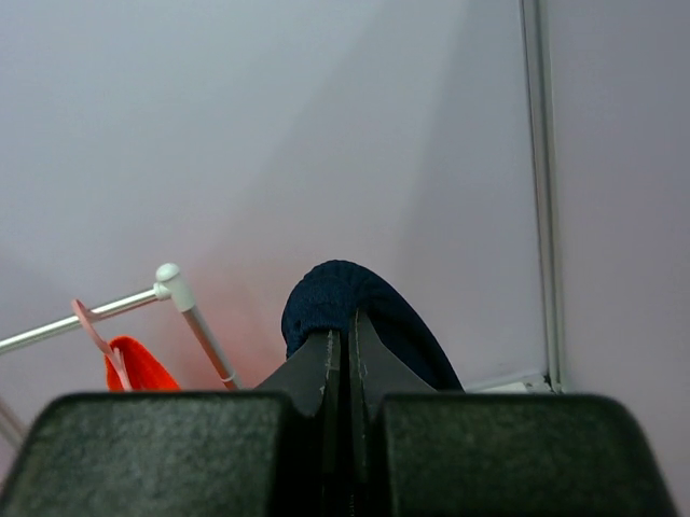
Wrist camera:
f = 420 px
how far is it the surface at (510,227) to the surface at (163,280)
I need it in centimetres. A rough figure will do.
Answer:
59 centimetres
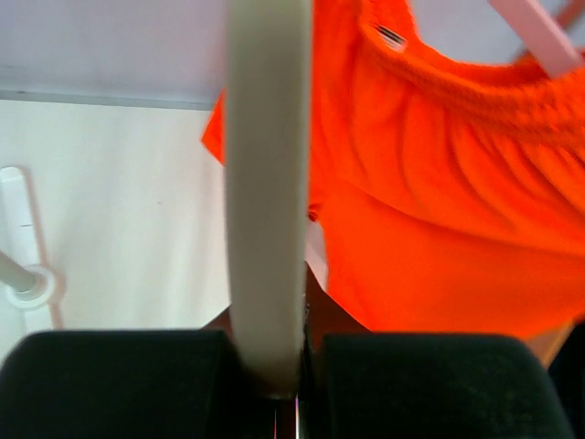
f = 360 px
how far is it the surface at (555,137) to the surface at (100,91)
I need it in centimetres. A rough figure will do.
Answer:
65 centimetres
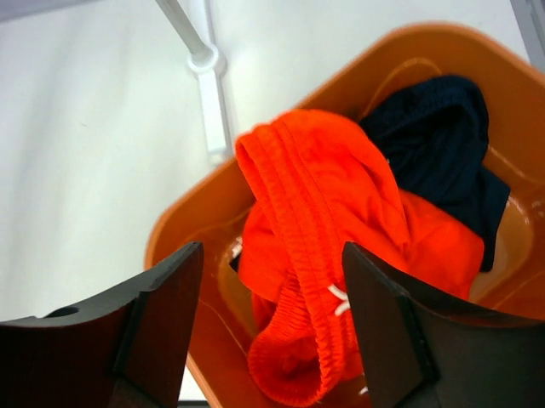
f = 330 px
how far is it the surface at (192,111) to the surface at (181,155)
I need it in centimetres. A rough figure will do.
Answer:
8 centimetres
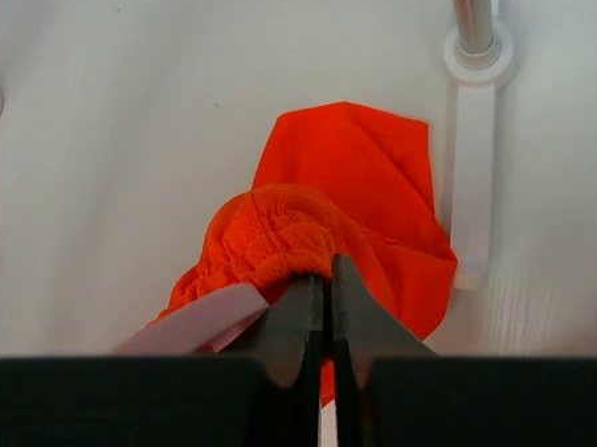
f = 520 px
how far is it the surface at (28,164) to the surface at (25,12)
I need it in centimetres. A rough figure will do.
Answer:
17 centimetres
